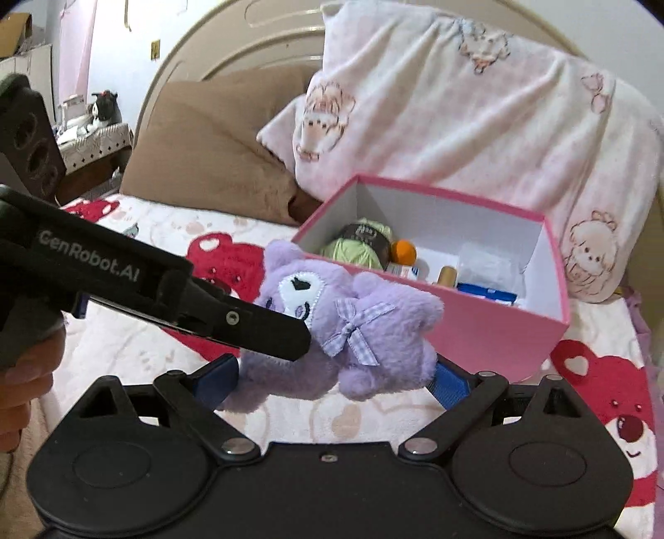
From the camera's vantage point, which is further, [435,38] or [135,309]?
[435,38]

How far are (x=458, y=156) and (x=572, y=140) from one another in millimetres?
184

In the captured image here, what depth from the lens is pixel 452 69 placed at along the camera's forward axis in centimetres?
34.6

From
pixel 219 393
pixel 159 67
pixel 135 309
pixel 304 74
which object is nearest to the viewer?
pixel 135 309

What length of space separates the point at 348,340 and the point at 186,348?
280mm

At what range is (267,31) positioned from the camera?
1.762 feet

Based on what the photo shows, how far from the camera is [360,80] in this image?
401 millimetres

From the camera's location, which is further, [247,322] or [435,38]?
[435,38]

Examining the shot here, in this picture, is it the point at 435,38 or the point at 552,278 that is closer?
the point at 552,278

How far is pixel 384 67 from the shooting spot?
37.9 cm

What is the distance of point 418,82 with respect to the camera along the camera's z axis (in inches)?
14.75

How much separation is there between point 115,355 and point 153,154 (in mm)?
556

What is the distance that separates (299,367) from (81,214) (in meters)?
0.85

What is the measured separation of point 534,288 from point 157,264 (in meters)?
0.41

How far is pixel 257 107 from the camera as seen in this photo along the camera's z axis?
20.20 inches

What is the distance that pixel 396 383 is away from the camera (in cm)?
11.8

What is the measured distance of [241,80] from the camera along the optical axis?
0.56 m

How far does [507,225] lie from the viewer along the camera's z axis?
0.37 m

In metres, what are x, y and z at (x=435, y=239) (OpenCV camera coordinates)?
(0.160, -0.074, 0.443)

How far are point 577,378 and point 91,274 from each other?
0.42 meters

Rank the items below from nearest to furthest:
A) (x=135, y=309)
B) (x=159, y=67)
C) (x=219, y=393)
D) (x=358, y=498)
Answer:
(x=358, y=498) → (x=135, y=309) → (x=219, y=393) → (x=159, y=67)

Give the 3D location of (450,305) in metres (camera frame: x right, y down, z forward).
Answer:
(0.106, 0.015, 0.254)

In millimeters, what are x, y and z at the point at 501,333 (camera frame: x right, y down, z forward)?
(156, 41, 247)
